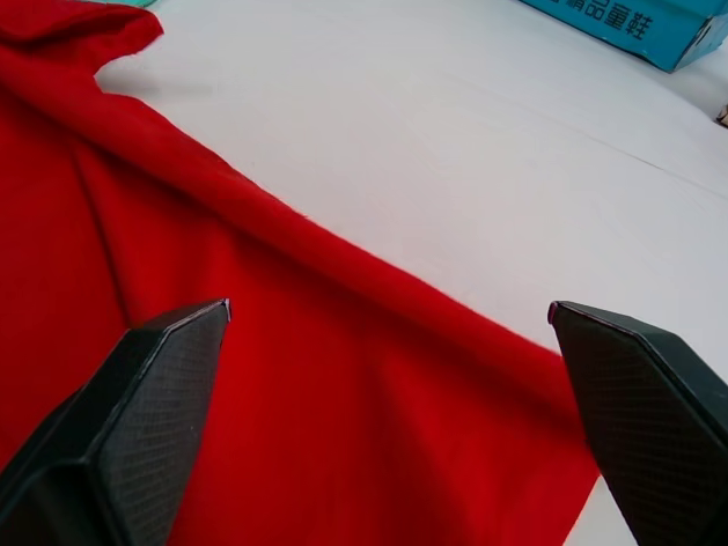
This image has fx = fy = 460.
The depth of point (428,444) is 5.3 inches.
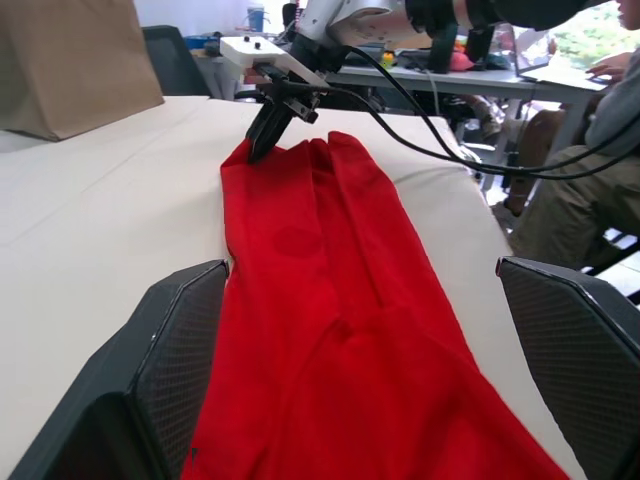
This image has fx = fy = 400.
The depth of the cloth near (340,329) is 8.9 inches.
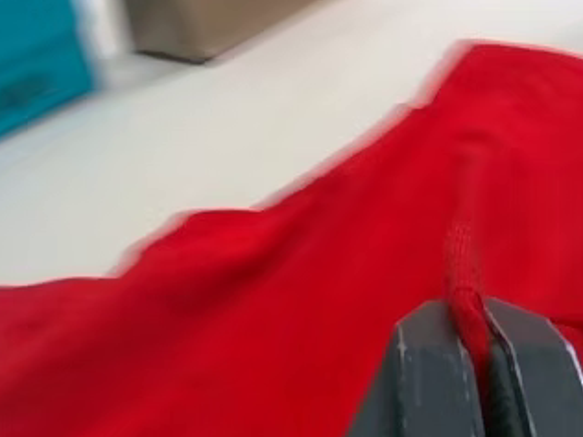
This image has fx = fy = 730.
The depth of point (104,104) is 19.9 inches.
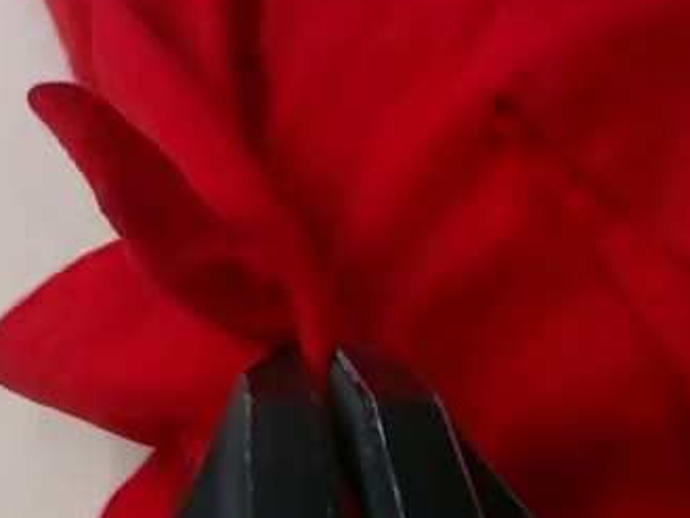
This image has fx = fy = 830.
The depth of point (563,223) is 4.2 inches.
